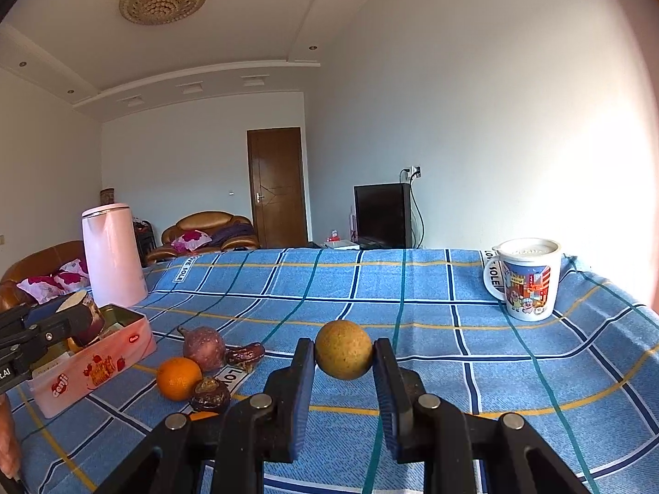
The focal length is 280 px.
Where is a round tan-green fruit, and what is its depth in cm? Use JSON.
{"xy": [341, 343], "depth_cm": 11.1}
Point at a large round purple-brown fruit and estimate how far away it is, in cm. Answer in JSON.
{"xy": [203, 343], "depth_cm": 25.6}
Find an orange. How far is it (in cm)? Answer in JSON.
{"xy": [177, 377], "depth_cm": 21.4}
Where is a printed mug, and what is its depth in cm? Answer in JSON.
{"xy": [528, 262], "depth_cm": 29.5}
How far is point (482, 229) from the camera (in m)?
1.287
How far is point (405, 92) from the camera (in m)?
1.613
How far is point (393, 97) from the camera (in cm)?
175.5
